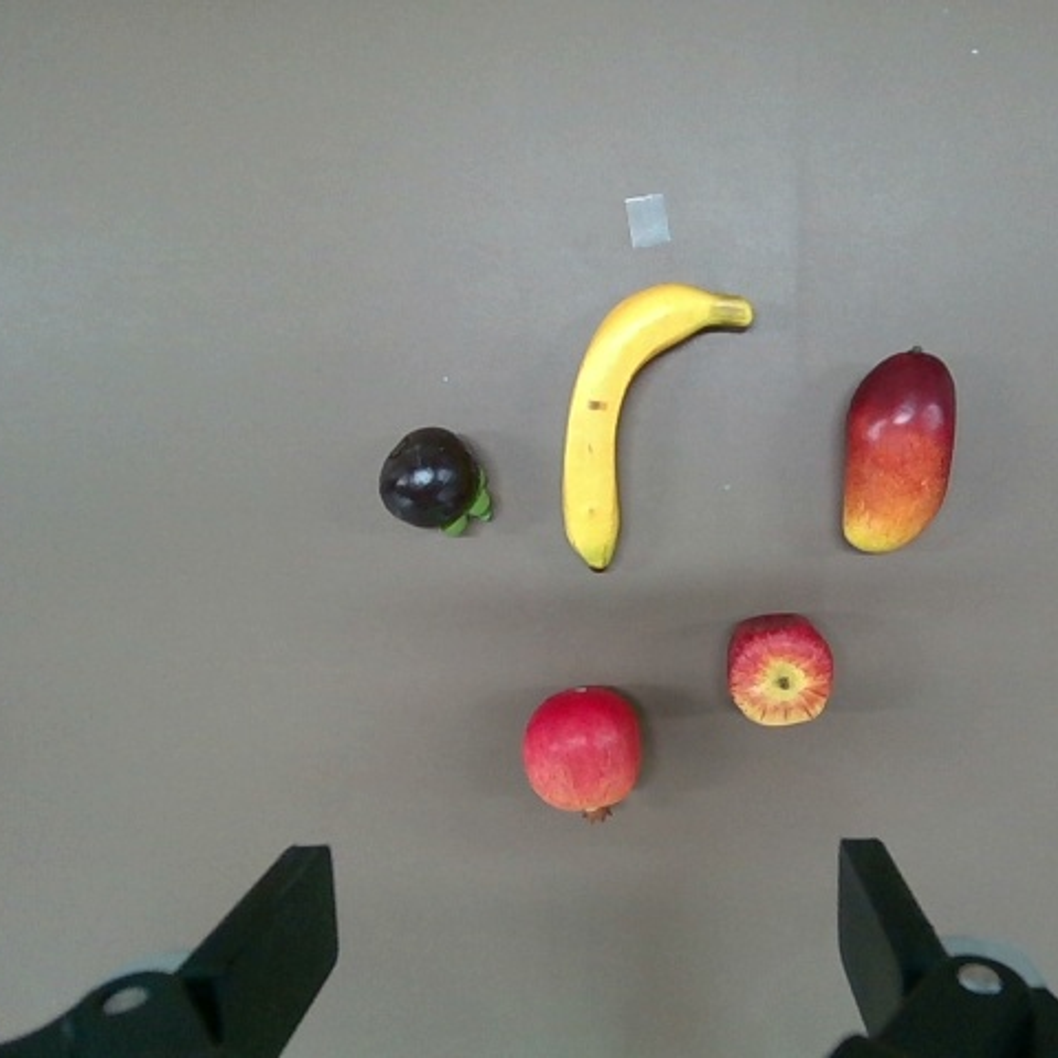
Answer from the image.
**If the banana located at <666, 314> and the fruit located at <900, 417> were swept rightward together in the camera's view, which of the banana located at <666, 314> or the fruit located at <900, 417> would be at the back, liable to be bumped from behind?**
the banana

**If you sort the banana located at <666, 314> and the fruit located at <900, 417> by x ascending, which is at index 0, the banana located at <666, 314> or the fruit located at <900, 417>?**
the banana

